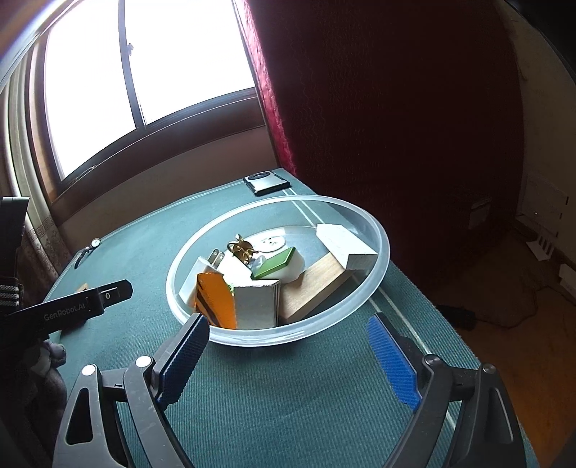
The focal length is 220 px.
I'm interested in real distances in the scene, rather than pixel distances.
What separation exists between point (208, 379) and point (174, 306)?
68 mm

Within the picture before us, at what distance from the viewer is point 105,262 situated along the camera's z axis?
1.172ft

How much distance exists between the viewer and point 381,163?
20.99 inches

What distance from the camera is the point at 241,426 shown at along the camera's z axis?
112 millimetres

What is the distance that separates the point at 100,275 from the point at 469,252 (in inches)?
55.52

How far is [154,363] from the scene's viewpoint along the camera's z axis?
0.067 metres

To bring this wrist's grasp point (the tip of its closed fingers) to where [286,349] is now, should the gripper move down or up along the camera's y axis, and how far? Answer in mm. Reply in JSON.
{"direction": "down", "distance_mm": 37}

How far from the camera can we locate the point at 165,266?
0.287 meters

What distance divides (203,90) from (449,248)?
1202 millimetres

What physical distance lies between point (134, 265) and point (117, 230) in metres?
0.341

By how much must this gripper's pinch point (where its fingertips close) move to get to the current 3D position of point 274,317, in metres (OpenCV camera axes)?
(-0.012, 0.010, 0.026)

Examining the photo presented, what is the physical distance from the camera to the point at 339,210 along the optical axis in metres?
0.271

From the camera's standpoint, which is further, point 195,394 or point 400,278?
point 400,278

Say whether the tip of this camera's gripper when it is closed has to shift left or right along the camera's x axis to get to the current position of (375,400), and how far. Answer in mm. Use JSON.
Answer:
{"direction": "right", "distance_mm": 54}

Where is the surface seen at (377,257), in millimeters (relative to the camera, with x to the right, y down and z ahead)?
(75, 3, 179)

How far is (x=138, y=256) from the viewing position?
335 mm

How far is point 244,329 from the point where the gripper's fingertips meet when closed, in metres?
0.047

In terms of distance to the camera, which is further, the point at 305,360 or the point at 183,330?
the point at 305,360

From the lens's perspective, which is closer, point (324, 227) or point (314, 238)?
point (324, 227)

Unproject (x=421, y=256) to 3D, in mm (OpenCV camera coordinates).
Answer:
(512, 11, 753)

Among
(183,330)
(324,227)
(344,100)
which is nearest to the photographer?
(183,330)

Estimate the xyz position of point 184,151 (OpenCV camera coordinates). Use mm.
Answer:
(-351, -343, 628)

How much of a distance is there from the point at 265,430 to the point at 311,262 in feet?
0.549

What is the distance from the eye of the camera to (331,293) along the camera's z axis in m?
0.195

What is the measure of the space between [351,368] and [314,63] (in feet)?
1.872

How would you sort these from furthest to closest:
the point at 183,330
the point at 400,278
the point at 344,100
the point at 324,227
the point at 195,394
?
the point at 344,100, the point at 324,227, the point at 400,278, the point at 195,394, the point at 183,330

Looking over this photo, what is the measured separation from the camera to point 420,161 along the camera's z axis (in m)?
0.558
